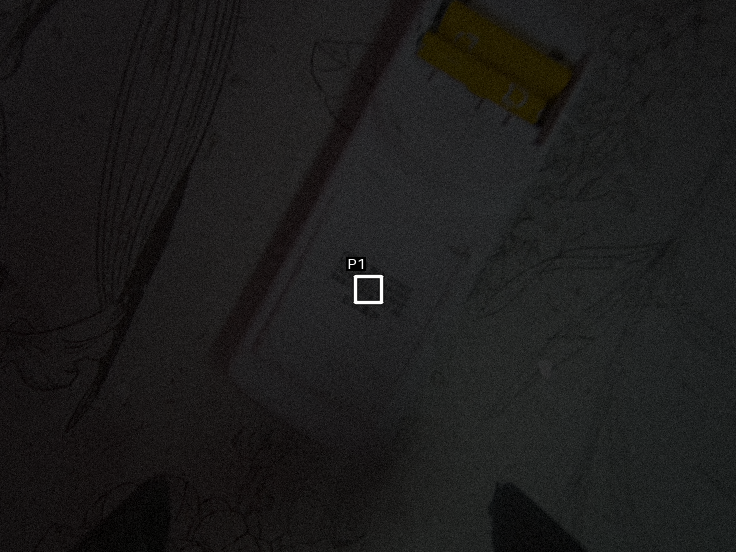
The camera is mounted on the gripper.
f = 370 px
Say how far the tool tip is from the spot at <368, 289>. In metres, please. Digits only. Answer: 0.057
